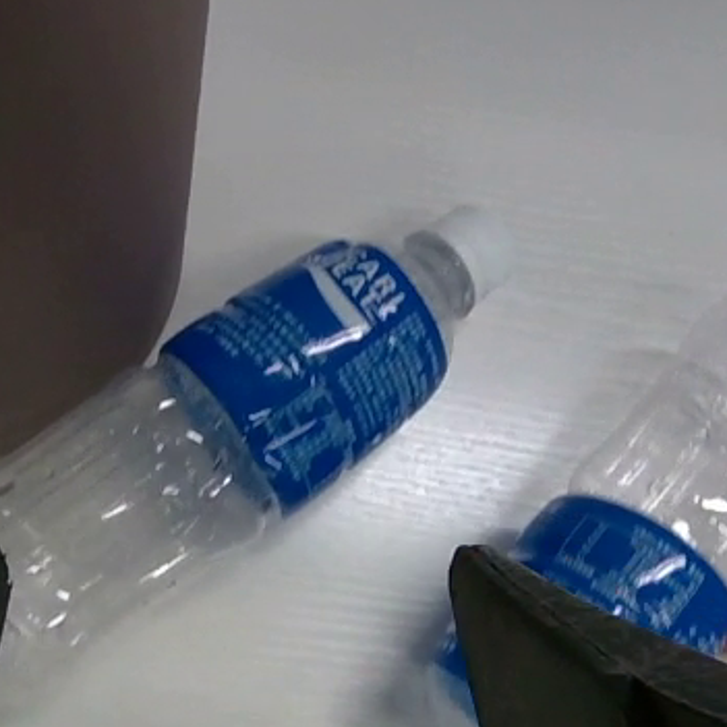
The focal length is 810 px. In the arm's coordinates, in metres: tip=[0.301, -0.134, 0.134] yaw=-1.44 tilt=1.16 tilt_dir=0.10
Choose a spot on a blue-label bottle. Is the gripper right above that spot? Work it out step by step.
Blue-label bottle: at (251, 421)
Going straight down, the gripper lands at: (210, 621)
Gap right in the image ≈ 0.009 m
Gap up in the image ≈ 0.048 m
Image right, in the arm's axes = (cos(yaw), sin(yaw)) = (cos(-1.44), sin(-1.44)) = (0.130, -0.991)
Image up, in the arm's axes = (-sin(yaw), cos(yaw)) = (0.991, 0.130)
Move = gap right * image right + gap up * image up = 0.009 * (0.130, -0.991) + 0.048 * (0.991, 0.130) = (0.049, -0.003) m
New position = tip + move = (0.301, -0.134) + (0.049, -0.003) = (0.350, -0.137) m
Length of the move = sqrt(0.049^2 + (-0.003)^2) = 0.049 m
Lined up (within 0.02 m)? 0.049 >= 0.02, so no
